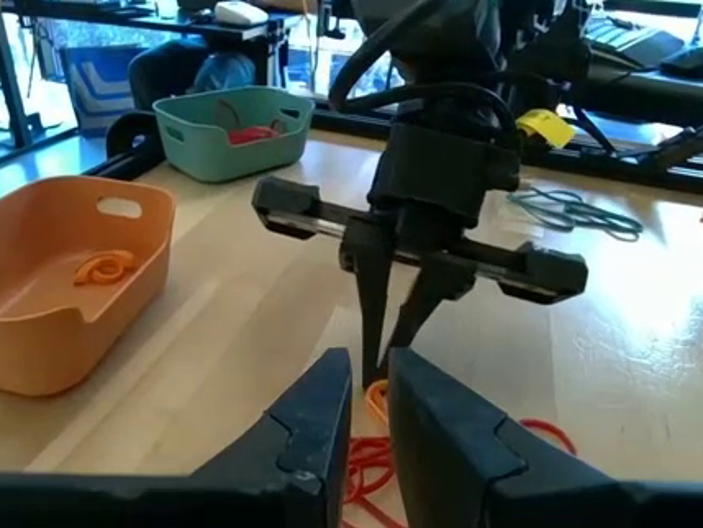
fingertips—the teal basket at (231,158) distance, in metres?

0.421 metres.

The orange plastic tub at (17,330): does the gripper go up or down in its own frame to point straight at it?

Down.

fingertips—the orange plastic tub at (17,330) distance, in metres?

0.188 metres.

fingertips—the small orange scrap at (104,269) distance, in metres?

0.291 metres.

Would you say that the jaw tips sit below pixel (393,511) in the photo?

No.

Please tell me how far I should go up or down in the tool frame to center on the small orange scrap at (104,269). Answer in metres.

Down 0.059 metres.

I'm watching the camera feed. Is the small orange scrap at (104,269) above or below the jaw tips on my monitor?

Above.

